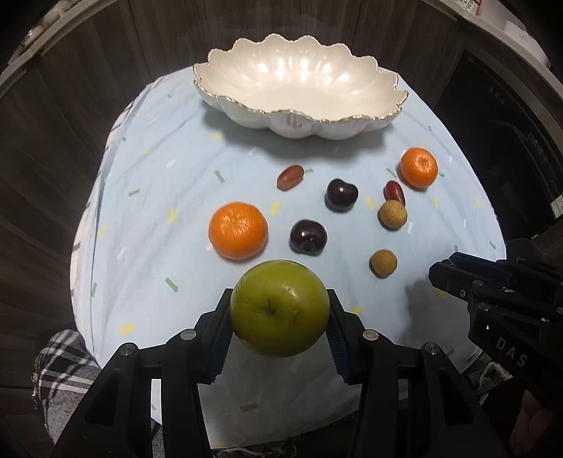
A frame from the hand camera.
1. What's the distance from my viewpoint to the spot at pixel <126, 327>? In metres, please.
0.146 metres
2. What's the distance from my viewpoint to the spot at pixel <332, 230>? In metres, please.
0.191 metres
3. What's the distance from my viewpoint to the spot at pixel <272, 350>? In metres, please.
0.084 metres
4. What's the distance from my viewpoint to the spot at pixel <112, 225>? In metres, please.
0.183 metres
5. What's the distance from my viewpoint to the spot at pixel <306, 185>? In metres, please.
0.211 metres
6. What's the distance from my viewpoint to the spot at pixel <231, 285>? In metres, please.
0.169 metres
